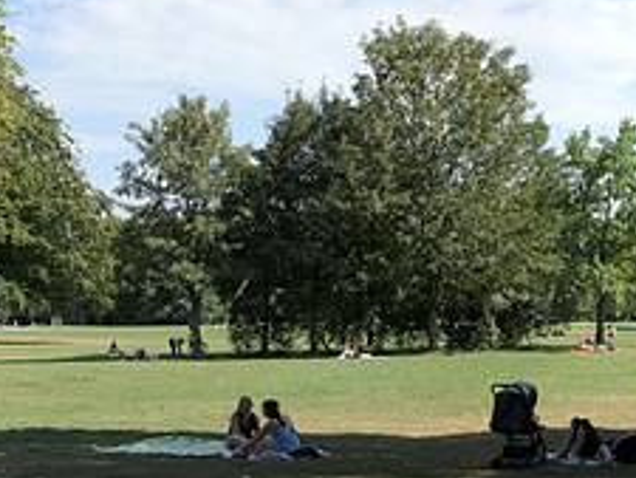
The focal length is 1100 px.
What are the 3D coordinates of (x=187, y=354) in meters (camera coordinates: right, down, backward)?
(-6.03, 5.51, -53.73)

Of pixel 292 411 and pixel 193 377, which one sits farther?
pixel 193 377

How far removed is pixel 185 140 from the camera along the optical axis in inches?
2104

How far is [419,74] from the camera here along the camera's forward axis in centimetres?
4963

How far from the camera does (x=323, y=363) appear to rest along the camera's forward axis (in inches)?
1684

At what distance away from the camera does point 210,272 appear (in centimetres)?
5149

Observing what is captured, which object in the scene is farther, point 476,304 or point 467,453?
point 476,304

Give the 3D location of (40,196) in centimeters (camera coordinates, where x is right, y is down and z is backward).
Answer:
(-1578, -248, -6655)

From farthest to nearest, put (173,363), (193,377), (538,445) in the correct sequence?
(173,363), (193,377), (538,445)

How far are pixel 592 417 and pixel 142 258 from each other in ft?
109

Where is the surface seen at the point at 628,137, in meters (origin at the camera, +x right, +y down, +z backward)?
(16.96, -5.57, -58.18)

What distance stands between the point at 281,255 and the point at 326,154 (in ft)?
16.5

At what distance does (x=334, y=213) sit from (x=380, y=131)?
161 inches

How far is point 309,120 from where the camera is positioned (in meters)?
52.6

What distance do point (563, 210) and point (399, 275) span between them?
1463cm

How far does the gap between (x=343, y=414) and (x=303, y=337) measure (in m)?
39.1

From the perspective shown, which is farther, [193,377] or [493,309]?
[493,309]

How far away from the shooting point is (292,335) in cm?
5437

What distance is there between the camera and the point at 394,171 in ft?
158

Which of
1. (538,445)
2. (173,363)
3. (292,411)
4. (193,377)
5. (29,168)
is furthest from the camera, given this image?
(29,168)

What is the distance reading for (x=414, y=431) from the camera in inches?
753

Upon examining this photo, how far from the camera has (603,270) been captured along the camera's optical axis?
55968 mm

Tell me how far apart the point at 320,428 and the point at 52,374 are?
19206 mm
